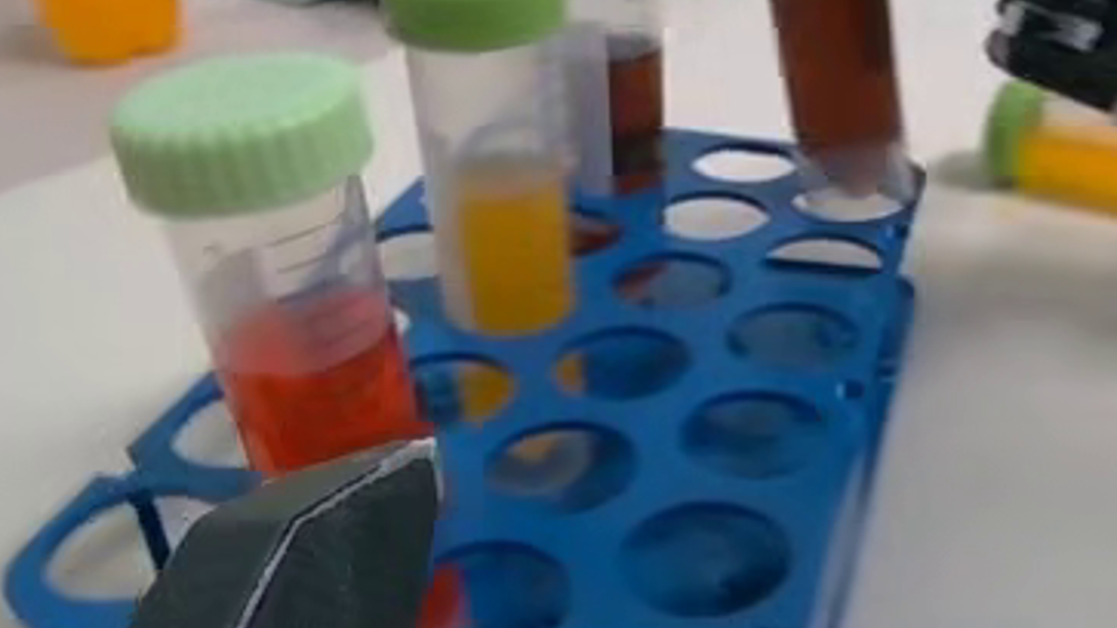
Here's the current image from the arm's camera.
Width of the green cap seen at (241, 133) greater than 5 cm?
No.
